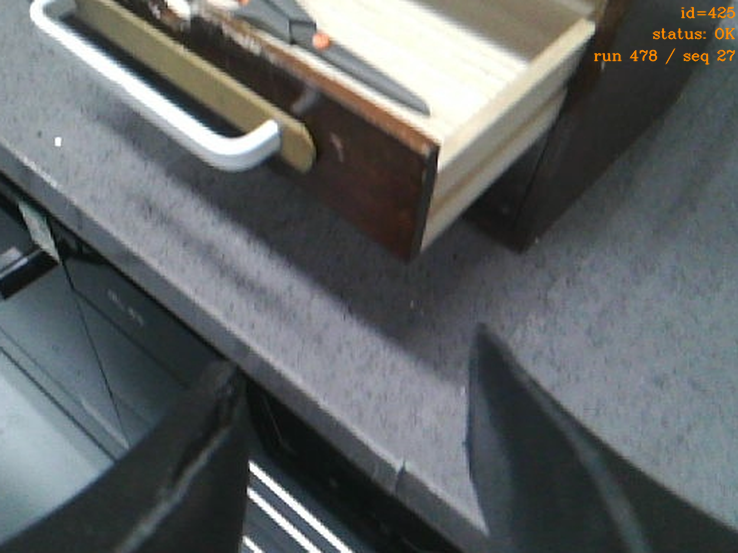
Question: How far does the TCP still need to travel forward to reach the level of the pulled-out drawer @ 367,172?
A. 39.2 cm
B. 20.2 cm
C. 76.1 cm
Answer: B

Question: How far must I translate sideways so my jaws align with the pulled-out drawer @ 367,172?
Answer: 0.4 cm right.

